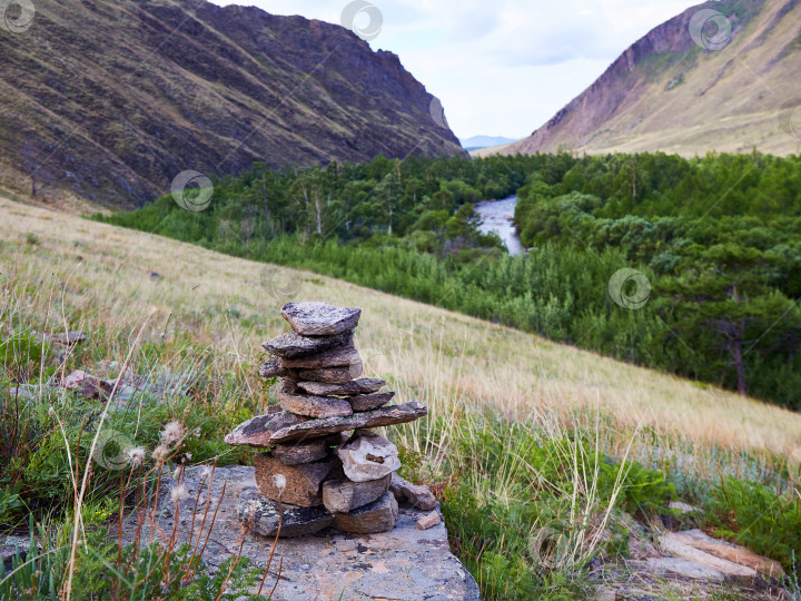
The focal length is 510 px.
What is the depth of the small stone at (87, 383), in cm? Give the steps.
Opposite edges: (66, 377), (110, 394)
Real size ≈ 28.6 cm
Apparent size = √((110 - 66)² + (394 - 377)²) = 47 px
Depth = focal length × real size / apparent size = 510 × 28.6 / 47 = 310.3 cm
